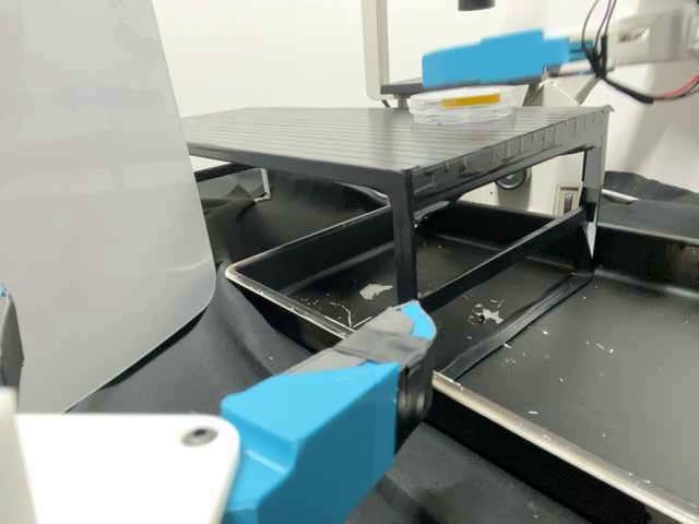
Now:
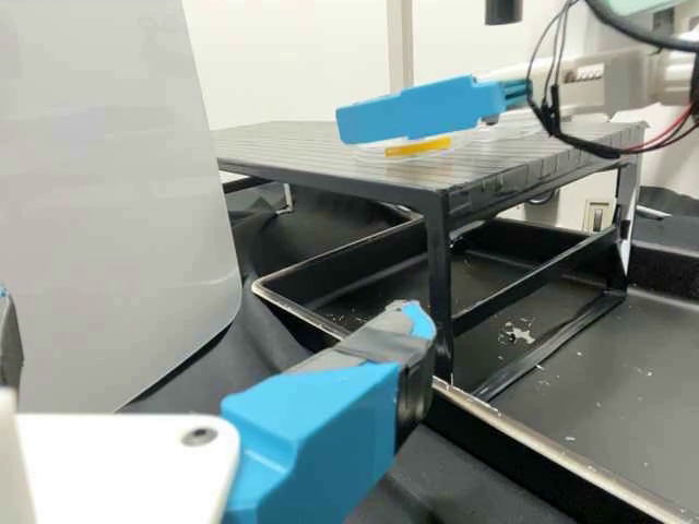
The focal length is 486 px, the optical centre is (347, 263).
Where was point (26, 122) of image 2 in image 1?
out of view
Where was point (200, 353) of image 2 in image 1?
[173, 338]
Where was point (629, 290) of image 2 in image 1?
[596, 272]
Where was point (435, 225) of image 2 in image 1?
[399, 205]
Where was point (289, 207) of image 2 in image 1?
[267, 195]
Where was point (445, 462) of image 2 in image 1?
[411, 437]
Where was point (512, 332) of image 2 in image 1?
[482, 313]
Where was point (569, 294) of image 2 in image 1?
[536, 275]
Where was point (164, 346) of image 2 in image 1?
[136, 332]
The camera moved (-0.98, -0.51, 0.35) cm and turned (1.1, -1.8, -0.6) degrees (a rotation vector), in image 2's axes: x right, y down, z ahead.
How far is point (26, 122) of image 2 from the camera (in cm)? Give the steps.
In image 1: out of view, so can't triangulate
Estimated depth ≈ 26.6 cm
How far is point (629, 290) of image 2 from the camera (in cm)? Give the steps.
In image 1: (596, 272)
Lens distortion: small
Without the rotation = (596, 272) rotated by (-1.1, 1.8, 0.6) degrees = (616, 284)
Parallax in x = 616 - 629 = -13 px
Pixels from centre = 616 - 347 = 269 px
Depth = (focal length * move right - pixels from centre * move ahead) / parallax = (486 * (-0.98) - 269 * 0.35) / (-13) = (-476.28 - 94.15) / (-13) = -570.43 / (-13) = 43.9 cm
